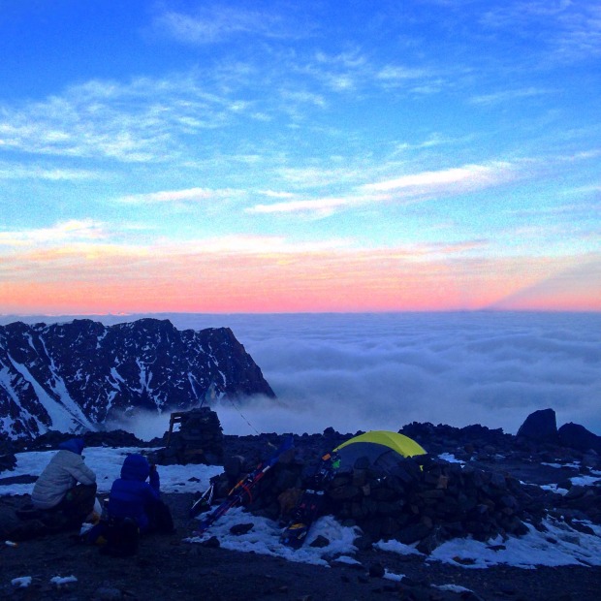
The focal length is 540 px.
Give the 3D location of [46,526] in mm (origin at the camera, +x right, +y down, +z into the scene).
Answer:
(-4518, 4019, 9656)

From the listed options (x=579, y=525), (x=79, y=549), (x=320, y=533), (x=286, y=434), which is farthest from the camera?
(x=286, y=434)

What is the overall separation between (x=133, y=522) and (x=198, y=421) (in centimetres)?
1177

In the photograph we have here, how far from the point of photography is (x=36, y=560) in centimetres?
836

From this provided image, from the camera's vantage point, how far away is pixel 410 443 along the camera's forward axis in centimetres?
1584

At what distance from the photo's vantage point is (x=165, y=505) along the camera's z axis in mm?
10234

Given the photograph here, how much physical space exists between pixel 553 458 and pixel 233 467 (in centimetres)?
1527

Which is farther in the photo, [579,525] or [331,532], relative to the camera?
[579,525]

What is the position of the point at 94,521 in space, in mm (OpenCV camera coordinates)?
(-3865, 4138, 10203)

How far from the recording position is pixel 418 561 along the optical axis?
400 inches

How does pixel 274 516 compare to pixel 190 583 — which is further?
pixel 274 516

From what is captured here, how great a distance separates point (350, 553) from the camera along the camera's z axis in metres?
10.2

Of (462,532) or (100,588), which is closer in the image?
(100,588)

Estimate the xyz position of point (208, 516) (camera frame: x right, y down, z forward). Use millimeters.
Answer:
(-1977, 4654, 11734)

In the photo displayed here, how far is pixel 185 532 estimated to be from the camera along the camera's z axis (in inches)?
422

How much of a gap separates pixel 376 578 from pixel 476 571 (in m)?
2.28

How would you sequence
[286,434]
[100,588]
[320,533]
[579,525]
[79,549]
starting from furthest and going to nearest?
[286,434] → [579,525] → [320,533] → [79,549] → [100,588]

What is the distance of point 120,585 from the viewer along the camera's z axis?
7613 millimetres

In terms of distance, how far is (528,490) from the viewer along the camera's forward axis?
1620 cm

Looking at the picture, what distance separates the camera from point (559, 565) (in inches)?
417

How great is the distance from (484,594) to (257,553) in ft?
13.0

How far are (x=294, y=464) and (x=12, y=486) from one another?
8385mm

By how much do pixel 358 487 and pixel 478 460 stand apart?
1205 centimetres
